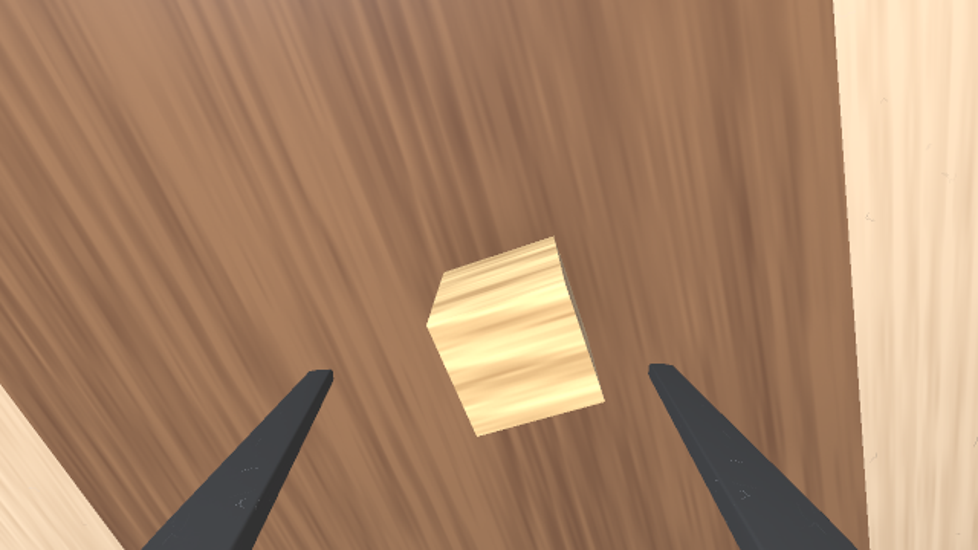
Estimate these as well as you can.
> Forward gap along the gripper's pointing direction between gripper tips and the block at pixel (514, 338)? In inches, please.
0.5 in along the approach axis.
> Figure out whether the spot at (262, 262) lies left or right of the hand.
Left, I think.
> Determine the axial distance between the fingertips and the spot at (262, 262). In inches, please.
Roughly 2.5 in.
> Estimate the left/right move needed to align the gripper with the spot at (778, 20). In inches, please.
It's 3.8 in to the right.
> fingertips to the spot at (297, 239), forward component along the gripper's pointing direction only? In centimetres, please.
Around 6.4 cm to go.
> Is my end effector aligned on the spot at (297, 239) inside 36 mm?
Nope.
